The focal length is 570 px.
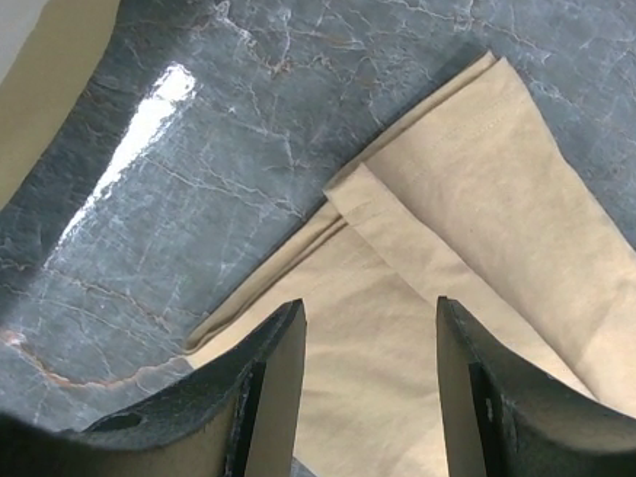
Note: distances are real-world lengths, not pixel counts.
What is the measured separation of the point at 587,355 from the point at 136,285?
0.764ft

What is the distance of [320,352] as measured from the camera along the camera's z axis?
0.895 feet

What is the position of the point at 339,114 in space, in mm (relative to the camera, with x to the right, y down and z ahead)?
(10, -56, 257)

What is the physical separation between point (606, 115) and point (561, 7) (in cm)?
5.8

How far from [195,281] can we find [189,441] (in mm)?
203

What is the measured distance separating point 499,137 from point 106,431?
234 millimetres

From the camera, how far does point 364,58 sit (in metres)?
0.254

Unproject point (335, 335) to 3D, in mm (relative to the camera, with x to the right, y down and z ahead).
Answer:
(9, 46, 272)

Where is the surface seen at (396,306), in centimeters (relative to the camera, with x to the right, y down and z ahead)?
(3.8, 3.3, 27.4)

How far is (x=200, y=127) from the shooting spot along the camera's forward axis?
0.250m

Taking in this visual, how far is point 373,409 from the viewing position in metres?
0.283

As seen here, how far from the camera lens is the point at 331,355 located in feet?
0.899

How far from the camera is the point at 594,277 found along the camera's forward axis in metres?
0.287

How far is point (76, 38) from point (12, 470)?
15.2 centimetres

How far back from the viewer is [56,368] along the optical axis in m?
0.262

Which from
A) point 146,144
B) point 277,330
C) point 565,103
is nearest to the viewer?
point 277,330

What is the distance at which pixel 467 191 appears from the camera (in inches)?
10.56

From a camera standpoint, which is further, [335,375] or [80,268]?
[335,375]

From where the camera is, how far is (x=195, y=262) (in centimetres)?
26.1

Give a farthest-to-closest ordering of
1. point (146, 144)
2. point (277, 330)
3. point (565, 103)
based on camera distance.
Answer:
point (565, 103) > point (146, 144) > point (277, 330)

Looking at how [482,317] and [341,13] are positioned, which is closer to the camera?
[341,13]

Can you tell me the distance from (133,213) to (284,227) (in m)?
0.065
